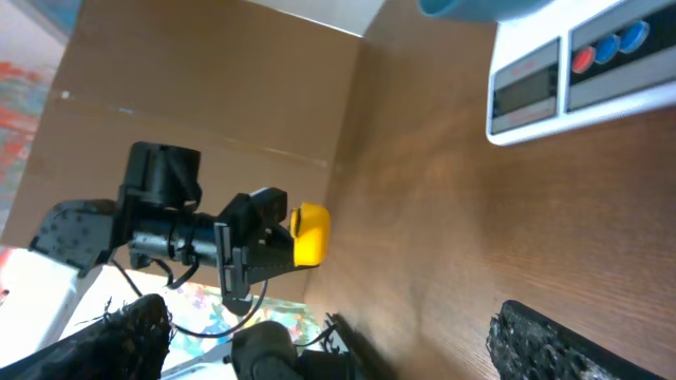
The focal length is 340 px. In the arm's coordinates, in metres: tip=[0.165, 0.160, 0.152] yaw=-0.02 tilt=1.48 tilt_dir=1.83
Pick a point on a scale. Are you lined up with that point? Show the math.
Scale: pixel (583, 64)
Going straight down, the gripper lands: right of the image
Error right in the image ≈ 0.058 m, ignoring height (the point only appears left of the landing spot because of the viewpoint)
Error up in the image ≈ 0.163 m
Image right, in the arm's axes = (cos(yaw), sin(yaw)) = (cos(-0.02), sin(-0.02)) = (1.000, -0.020)
Image up, in the arm's axes = (-sin(yaw), cos(yaw)) = (0.020, 1.000)
Move = error right × image right + error up × image up = 0.058 × (1.000, -0.020) + 0.163 × (0.020, 1.000) = (0.061, 0.162) m
Goal = tip + move = (0.165, 0.160) + (0.061, 0.162) = (0.226, 0.322) m
Distance to move = √(0.061² + 0.162²) = 0.173 m
Lined up (within 0.02 m)? 0.173 ≥ 0.02, so no
